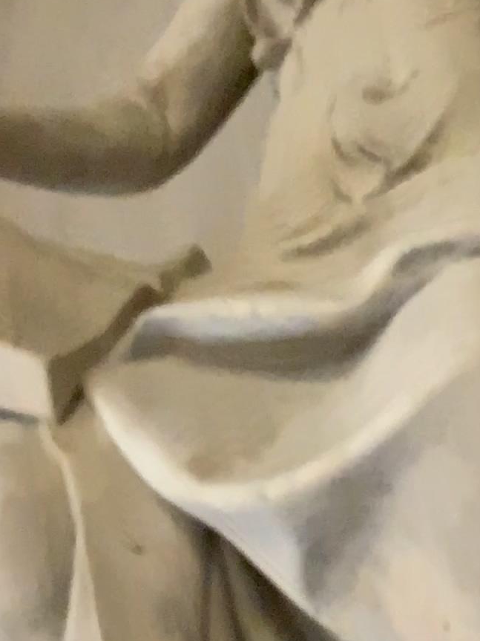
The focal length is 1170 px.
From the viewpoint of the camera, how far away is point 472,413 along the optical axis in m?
1.03

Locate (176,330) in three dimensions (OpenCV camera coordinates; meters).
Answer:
(-0.08, 0.01, 1.48)

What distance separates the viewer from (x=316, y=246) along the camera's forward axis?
162 centimetres

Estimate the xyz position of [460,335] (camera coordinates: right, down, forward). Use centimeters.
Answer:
(20, 1, 107)

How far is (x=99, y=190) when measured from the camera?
2183 millimetres

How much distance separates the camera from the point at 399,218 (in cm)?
148

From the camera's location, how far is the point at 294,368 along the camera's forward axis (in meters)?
1.37

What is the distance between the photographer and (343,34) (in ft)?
6.58

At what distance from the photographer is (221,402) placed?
1.33 meters

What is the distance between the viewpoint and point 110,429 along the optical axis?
132 centimetres

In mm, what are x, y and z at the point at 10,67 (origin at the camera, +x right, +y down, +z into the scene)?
(-572, -632, 3004)

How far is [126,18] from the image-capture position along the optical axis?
3096 millimetres
